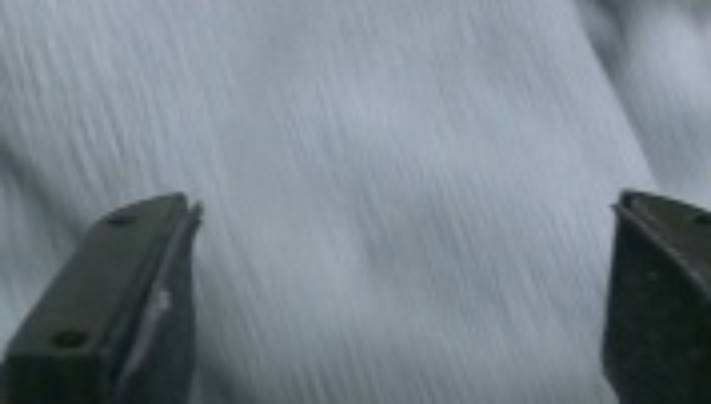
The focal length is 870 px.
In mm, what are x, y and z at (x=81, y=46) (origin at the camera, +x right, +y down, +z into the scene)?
(-53, -30, 167)

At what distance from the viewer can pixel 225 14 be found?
0.579 ft

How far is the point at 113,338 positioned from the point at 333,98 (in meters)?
0.11

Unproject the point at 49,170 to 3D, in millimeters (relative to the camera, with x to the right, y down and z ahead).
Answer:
(-57, -6, 160)

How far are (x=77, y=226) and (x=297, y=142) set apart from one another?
0.04 meters

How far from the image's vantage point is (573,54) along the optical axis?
7.61 inches

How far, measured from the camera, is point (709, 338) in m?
0.08

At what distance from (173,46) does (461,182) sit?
2.46 inches

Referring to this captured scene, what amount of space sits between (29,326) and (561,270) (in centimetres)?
11.2

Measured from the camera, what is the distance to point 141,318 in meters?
0.08

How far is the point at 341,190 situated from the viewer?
0.16 metres

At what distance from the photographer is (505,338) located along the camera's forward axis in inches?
6.03

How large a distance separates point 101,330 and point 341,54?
11.6 cm

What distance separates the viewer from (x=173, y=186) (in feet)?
0.52

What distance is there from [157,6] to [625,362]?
117 mm

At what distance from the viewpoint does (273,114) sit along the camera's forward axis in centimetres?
16.9

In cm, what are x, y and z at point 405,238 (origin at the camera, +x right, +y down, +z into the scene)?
(0.9, 0.7, 16.2)

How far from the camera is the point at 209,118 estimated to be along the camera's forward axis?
0.542 feet
